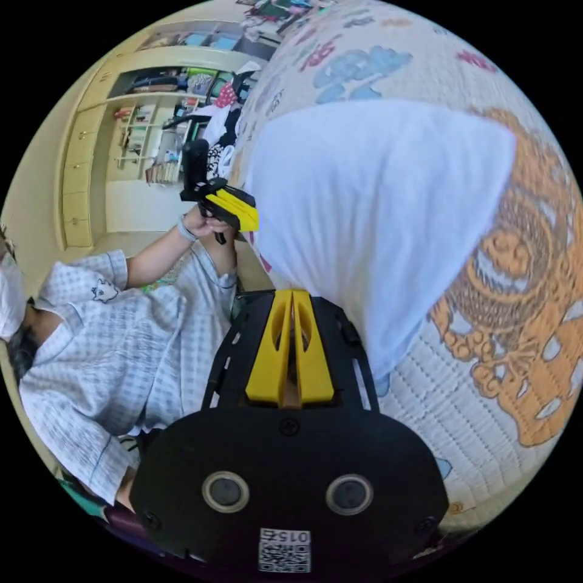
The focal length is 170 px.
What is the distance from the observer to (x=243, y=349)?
3.00 inches

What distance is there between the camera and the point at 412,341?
88 mm

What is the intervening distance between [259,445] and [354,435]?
3.0 centimetres

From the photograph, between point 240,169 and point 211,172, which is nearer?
point 240,169

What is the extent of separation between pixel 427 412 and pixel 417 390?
0.017 metres

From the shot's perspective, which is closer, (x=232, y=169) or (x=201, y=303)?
(x=201, y=303)

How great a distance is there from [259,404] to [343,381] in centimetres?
3.5

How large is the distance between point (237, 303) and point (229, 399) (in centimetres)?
46.8

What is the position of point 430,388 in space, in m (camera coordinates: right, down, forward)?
(0.082, 0.055, 0.073)

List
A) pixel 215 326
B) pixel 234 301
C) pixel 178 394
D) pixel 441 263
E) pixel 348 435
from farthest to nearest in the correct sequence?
pixel 234 301
pixel 215 326
pixel 178 394
pixel 441 263
pixel 348 435

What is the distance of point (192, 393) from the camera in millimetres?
251

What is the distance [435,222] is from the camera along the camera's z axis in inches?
2.51

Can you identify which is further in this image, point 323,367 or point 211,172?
point 211,172

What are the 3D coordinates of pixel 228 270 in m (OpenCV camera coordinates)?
(-0.210, -0.084, 0.527)

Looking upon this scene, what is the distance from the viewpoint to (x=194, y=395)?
0.250 metres

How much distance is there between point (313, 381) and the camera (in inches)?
2.53

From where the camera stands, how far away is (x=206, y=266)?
0.487 metres

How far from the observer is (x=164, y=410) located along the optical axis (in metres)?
0.221

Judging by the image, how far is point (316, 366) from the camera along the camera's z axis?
0.070 metres

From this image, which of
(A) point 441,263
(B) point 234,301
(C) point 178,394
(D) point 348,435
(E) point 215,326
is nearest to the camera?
(D) point 348,435

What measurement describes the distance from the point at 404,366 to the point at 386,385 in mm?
20

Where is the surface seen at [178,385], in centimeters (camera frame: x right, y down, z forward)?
(-21.6, 16.7, 25.4)
